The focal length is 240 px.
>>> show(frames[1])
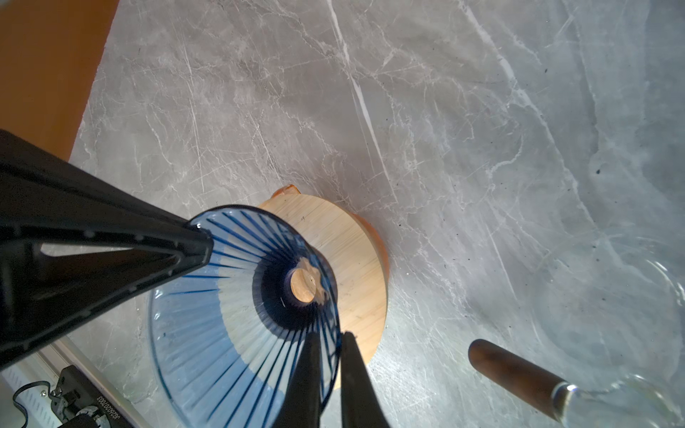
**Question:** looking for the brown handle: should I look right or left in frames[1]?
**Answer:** Right.

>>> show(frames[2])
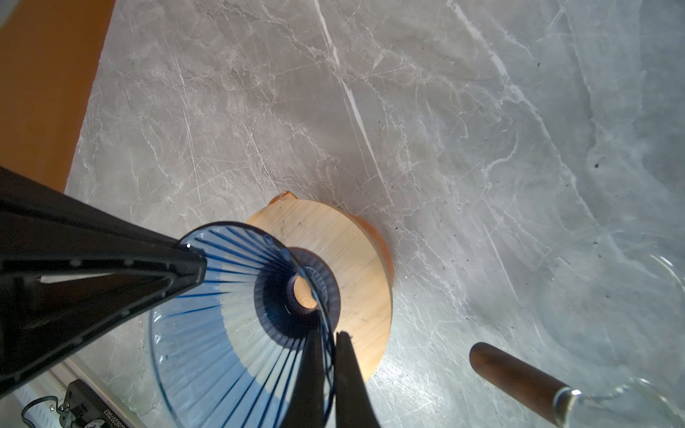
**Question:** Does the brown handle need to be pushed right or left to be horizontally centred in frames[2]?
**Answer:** Left.

